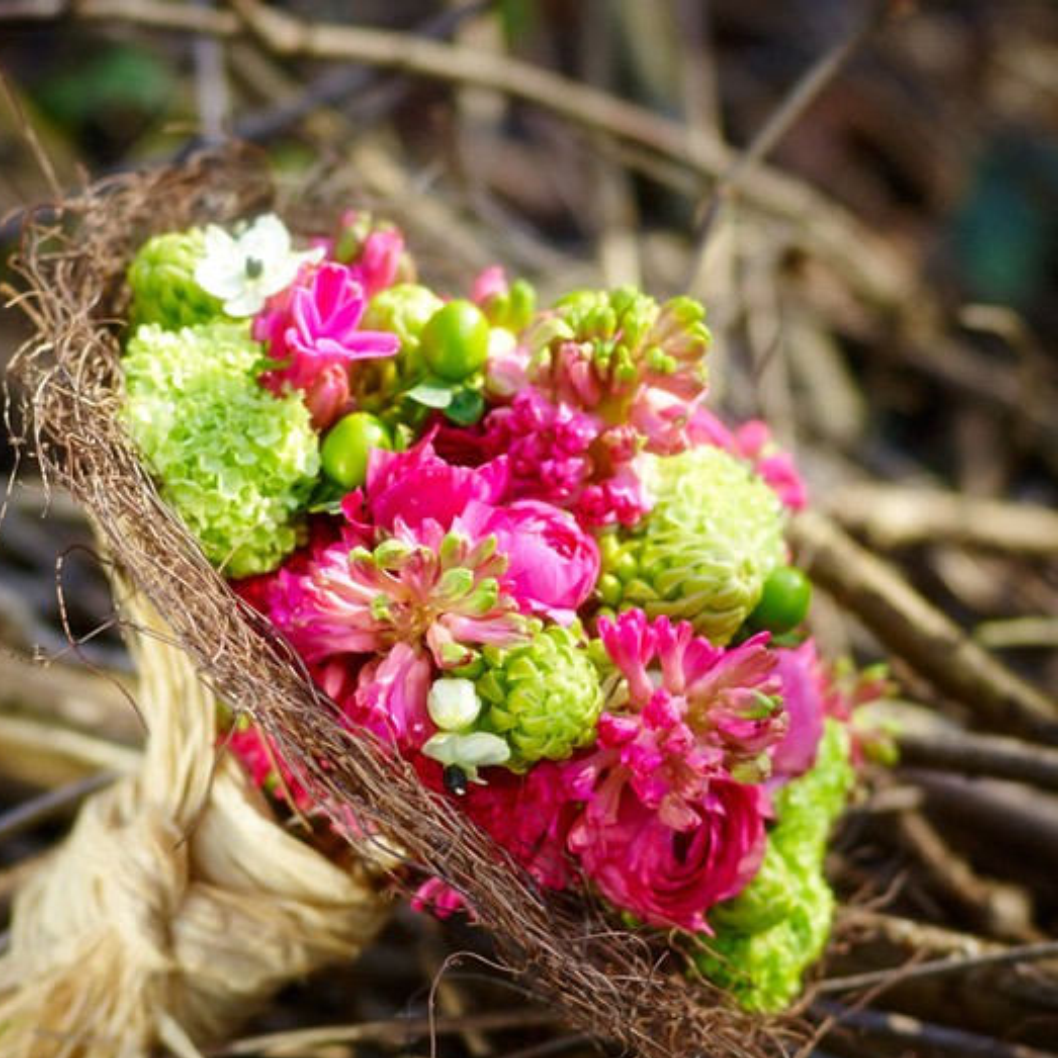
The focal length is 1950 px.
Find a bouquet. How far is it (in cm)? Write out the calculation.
Pixel: (508, 569)
Opposite edges: (181, 229), (830, 927)
Size in pixels = sqrt((830 - 181)**2 + (927 - 229)**2) = 953 px
True size ~ 24.0 cm
Distance from the camera = focal length * true size / size in pixels = 1950 * 24.0 / 953 = 49.1 cm
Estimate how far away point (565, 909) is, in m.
0.501
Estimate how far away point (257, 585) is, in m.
0.502
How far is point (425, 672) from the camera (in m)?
0.474
